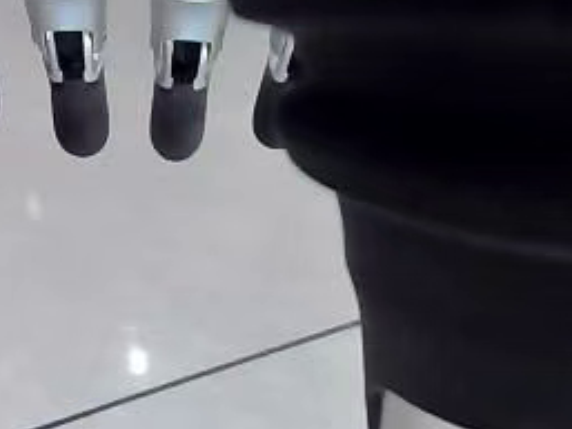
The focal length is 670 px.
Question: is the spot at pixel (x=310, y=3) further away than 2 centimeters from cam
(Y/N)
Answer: Y.

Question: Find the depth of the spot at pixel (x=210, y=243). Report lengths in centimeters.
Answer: 81 centimeters.

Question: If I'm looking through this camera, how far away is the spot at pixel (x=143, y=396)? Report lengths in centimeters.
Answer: 61 centimeters.

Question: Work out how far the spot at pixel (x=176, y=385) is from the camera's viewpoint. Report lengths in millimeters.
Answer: 634 millimeters.

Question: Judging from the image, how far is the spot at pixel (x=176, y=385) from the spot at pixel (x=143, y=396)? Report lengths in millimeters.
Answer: 37 millimeters.

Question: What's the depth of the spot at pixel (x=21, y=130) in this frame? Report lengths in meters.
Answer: 0.80 meters.

